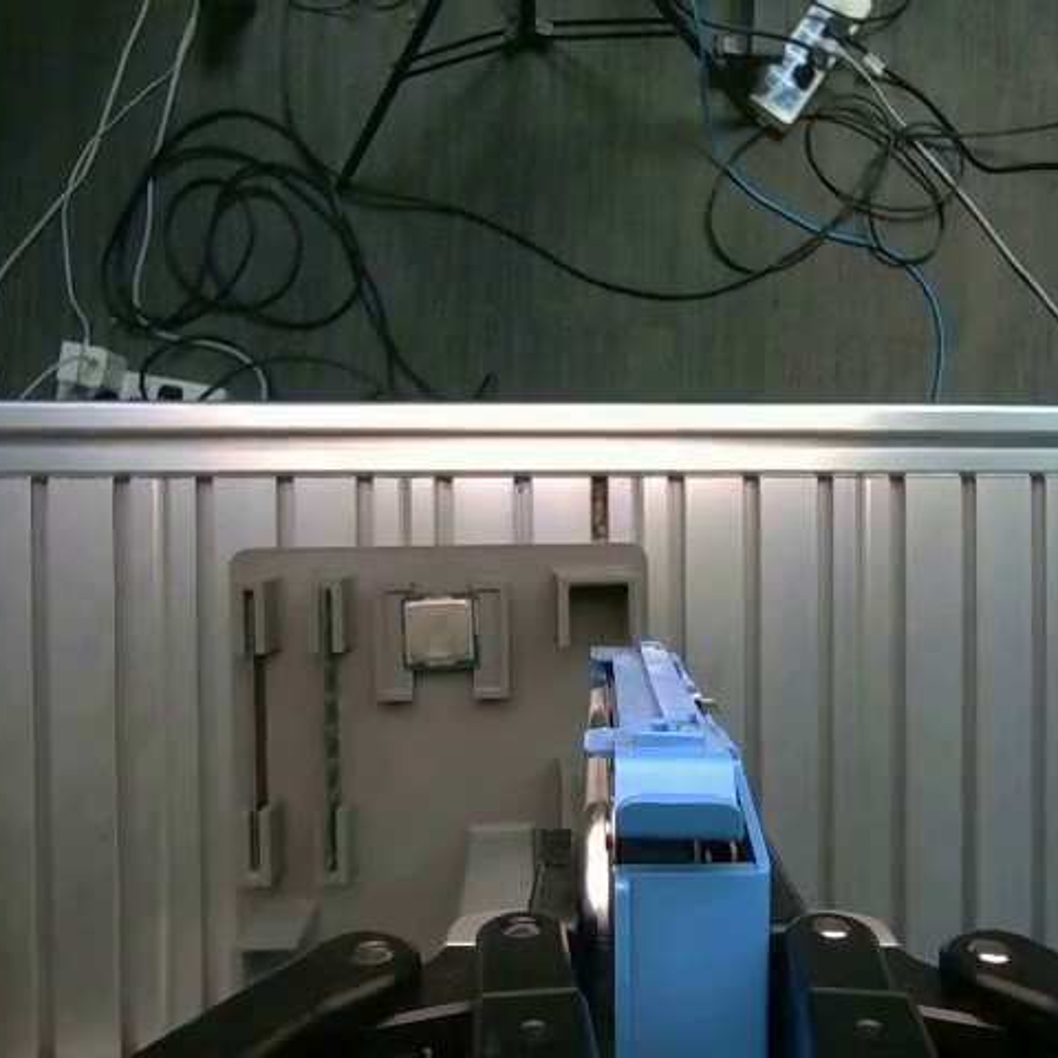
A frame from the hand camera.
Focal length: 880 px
Someone wants to drag the disk to the grey fixture tray located at x=344, y=752. Do they drag it right or left in the picture?
left
Quick check: is the processor chip more than 2 centimetres wide? Yes or no?
yes
in this photo, which way does the disk have to slide to end up at the processor chip: right or left?
left
is the disk closer to the camera than the grey fixture tray located at x=344, y=752 or farther? one word please
closer
So to get the disk to the processor chip, are we moving it closer to the camera or farther from the camera?
farther
